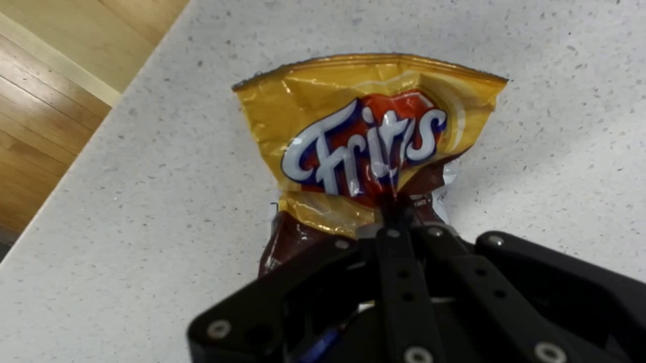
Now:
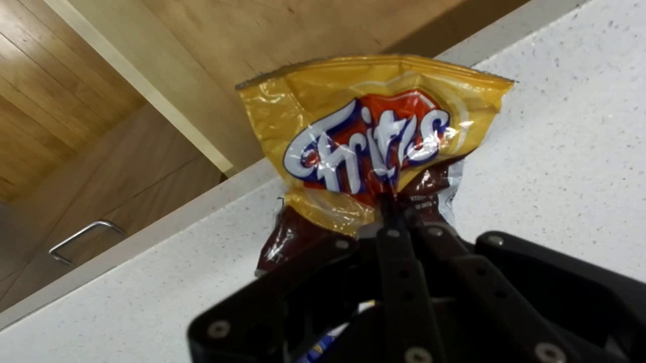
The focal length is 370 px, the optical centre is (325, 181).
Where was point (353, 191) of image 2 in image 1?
moved
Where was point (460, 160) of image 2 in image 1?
moved
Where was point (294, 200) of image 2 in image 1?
moved
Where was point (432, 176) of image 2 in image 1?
moved
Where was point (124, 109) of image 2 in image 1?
hidden
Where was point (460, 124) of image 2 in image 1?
moved
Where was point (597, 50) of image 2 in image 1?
out of view
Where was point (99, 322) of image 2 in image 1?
[29, 335]
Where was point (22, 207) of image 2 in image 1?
hidden
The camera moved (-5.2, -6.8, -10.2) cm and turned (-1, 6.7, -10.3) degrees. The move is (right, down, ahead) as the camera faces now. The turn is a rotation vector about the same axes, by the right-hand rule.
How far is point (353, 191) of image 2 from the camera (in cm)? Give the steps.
Same point in image 1: it moved, so can't triangulate
Depth by eye ≈ 16.2 cm
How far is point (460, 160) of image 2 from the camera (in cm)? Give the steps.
Same point in image 1: it moved, so can't triangulate
Depth by eye ≈ 16.0 cm
